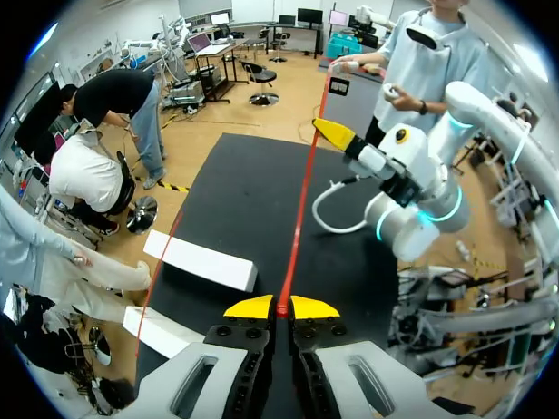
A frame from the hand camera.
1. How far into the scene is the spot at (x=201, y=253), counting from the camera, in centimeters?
Its depth is about 38.5 cm.
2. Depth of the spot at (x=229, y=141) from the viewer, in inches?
The depth is 27.6 in.
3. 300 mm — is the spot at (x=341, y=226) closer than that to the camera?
No
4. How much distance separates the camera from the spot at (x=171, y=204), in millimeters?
Roughly 1453 mm from the viewpoint.
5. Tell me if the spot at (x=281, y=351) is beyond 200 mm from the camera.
Yes
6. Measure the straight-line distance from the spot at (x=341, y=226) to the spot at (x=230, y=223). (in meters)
The distance is about 0.322 m.
